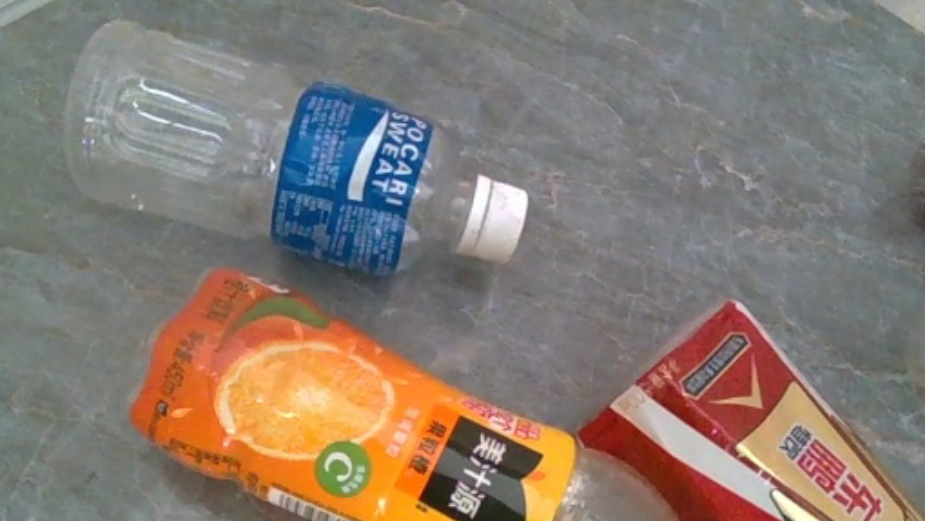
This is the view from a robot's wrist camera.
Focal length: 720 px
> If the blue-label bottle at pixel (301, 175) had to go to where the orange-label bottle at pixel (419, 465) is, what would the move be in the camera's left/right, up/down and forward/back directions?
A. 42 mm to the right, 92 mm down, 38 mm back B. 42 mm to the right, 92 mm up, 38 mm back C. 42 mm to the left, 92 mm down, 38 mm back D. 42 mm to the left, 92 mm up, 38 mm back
A
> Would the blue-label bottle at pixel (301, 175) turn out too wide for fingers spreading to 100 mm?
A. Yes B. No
B
